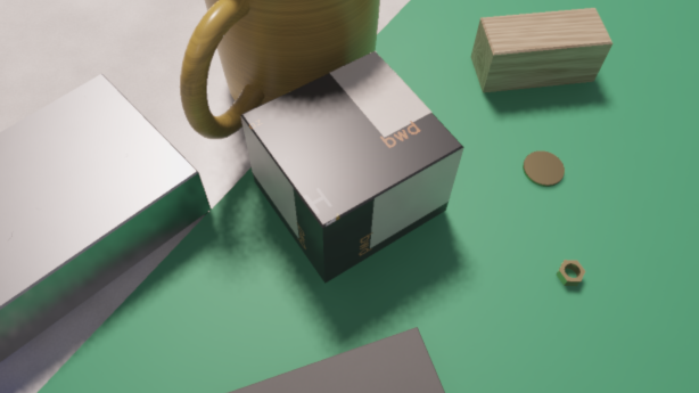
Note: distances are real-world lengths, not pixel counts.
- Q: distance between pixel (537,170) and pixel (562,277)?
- 55 millimetres
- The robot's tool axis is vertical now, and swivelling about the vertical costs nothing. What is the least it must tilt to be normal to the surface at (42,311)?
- 90°
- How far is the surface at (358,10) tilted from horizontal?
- 89°
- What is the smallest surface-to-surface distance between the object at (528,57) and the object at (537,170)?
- 39 millimetres
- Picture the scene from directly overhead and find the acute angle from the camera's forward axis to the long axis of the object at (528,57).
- 81°
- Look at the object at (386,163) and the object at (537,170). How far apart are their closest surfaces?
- 43 millimetres
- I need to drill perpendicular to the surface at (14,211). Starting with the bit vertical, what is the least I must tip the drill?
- 0°
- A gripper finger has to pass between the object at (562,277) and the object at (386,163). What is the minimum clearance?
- 54 millimetres
